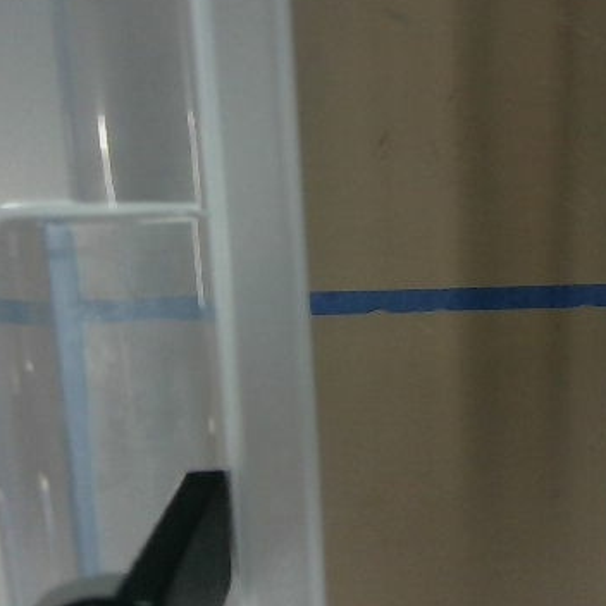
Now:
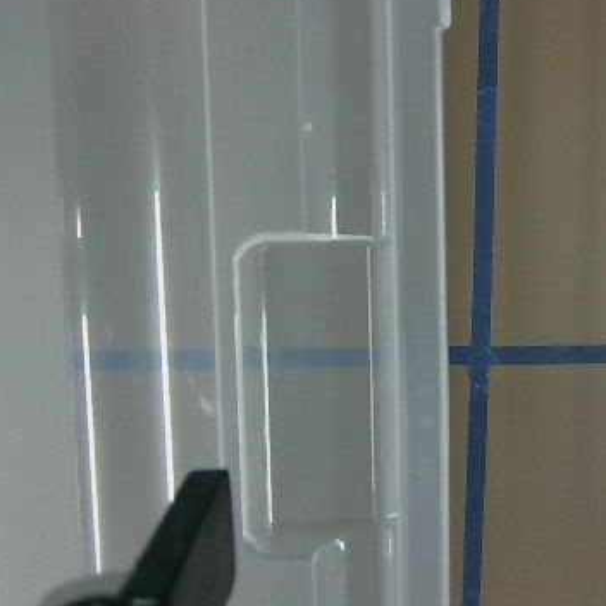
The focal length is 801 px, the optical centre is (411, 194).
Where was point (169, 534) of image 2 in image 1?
on the gripper
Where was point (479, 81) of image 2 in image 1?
out of view
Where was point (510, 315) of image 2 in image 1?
out of view
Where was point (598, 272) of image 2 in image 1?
out of view
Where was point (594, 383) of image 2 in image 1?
out of view
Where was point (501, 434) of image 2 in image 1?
out of view
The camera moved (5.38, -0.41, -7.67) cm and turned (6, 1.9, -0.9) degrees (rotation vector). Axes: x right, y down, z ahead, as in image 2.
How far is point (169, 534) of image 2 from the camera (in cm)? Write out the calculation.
Match in image 1: it moves with the camera, so can't triangulate
Estimated depth ≈ 12.1 cm
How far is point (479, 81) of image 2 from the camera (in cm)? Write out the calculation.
Match in image 1: out of view, so can't triangulate
Estimated depth ≈ 39.6 cm
